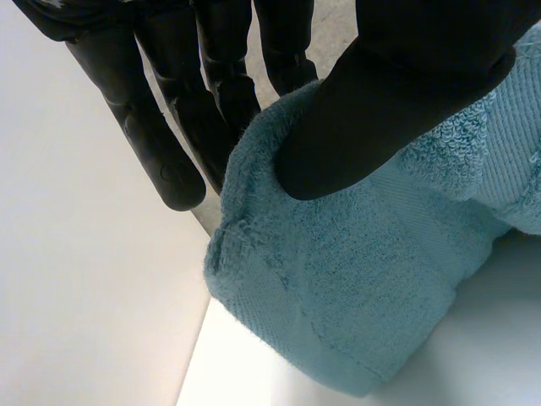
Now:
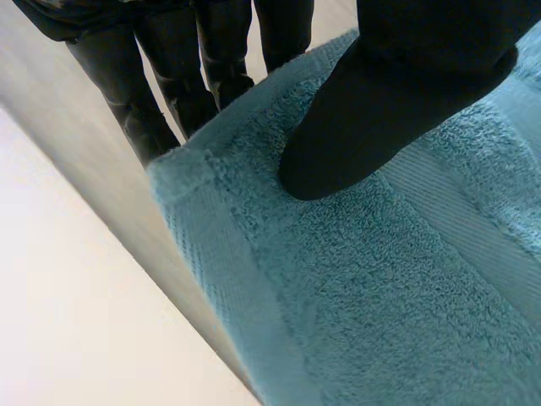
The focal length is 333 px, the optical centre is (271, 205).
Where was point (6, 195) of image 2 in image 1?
out of view
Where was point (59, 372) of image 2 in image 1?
out of view
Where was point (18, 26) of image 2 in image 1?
out of view
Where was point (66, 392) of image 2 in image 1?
out of view
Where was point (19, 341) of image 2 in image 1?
out of view
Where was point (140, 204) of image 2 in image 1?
out of view
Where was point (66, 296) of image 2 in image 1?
out of view
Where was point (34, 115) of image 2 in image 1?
out of view
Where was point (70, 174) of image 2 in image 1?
out of view
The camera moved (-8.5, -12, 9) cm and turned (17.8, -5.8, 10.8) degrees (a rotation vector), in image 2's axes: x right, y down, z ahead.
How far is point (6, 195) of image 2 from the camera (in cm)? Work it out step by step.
Same point in image 1: out of view, so can't triangulate
Depth by eye ~ 47.4 cm
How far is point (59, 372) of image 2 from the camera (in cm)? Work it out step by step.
Same point in image 1: out of view, so can't triangulate
Depth by eye ~ 39.7 cm
